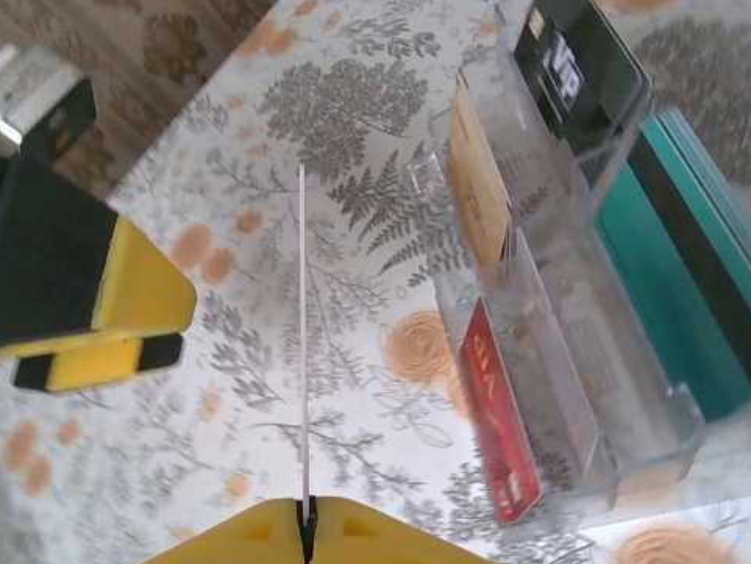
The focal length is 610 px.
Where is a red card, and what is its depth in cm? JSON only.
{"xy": [514, 478], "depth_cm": 23.8}
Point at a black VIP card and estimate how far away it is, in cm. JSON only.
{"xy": [586, 80], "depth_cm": 22.2}
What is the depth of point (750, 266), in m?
0.150
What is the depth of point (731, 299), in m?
0.157
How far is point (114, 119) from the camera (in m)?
0.596
